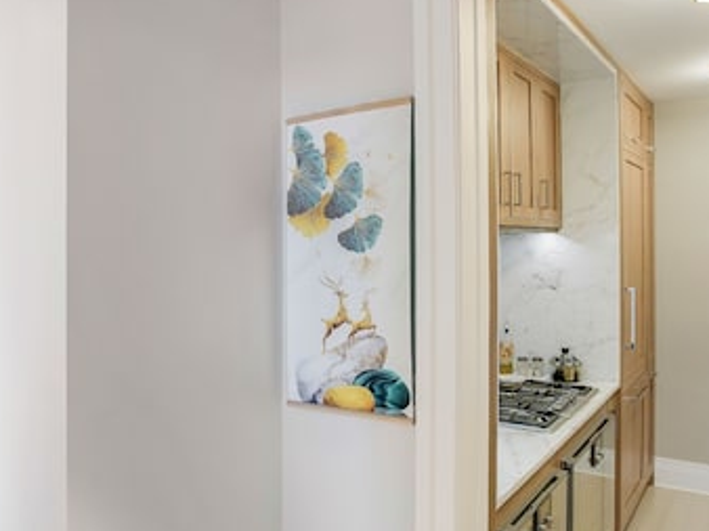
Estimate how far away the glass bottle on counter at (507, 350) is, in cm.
331.4
